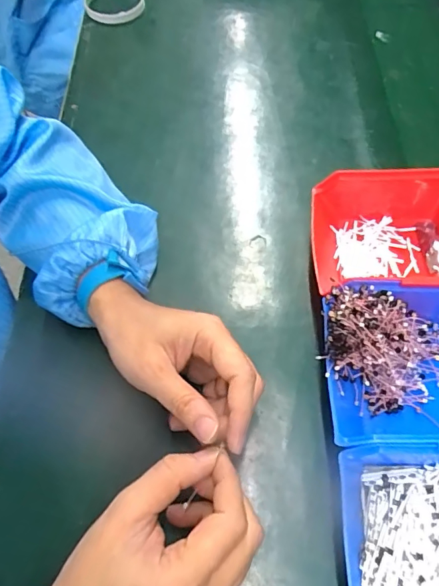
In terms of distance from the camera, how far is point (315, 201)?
1.374 feet

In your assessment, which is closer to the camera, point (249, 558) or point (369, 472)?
point (249, 558)

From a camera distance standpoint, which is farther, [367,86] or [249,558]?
[367,86]

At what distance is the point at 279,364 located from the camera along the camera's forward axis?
38.1 centimetres

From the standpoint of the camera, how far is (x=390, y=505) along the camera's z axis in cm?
30.7

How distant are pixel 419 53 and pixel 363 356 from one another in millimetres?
472

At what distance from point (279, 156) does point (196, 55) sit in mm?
204

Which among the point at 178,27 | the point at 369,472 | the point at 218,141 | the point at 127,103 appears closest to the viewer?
the point at 369,472

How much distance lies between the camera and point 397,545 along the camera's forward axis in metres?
0.293

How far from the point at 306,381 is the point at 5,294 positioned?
0.280 metres

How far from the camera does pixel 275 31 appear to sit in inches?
23.72

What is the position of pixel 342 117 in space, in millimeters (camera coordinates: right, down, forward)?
(143, -203, 508)

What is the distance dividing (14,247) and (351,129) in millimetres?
374

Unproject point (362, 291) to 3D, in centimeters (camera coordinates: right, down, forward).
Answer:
(11.1, -0.1, 33.7)

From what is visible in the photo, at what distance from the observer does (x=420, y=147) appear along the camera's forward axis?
19.41 inches

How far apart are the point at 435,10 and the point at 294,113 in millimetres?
309

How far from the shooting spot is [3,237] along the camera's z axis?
401 mm

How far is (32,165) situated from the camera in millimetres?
389

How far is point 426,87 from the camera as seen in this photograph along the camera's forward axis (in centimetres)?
54.5

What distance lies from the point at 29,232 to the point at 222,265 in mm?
170

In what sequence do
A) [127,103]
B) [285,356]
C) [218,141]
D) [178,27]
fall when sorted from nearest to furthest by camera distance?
[285,356] → [218,141] → [127,103] → [178,27]

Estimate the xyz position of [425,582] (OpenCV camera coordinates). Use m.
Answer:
(0.134, 0.189, 0.281)

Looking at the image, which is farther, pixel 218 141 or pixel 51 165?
pixel 218 141
